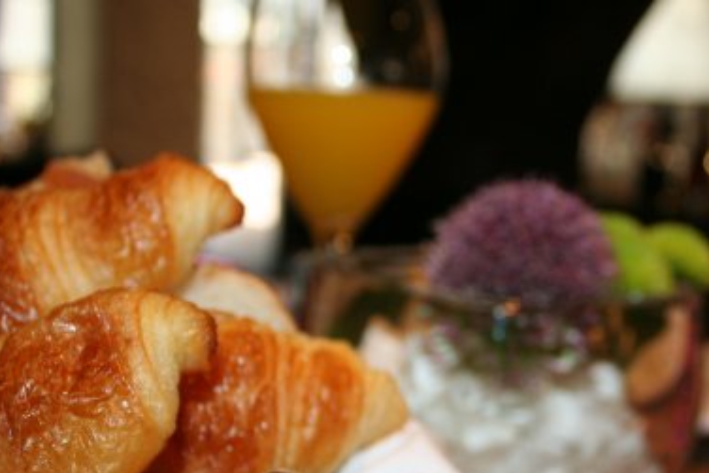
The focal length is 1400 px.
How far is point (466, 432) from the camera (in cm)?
44.5
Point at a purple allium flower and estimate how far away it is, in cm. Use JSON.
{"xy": [523, 245], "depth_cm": 44.4}
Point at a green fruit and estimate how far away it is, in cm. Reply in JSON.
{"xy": [636, 257], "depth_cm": 47.9}
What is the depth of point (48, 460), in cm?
31.2
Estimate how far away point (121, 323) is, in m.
0.315
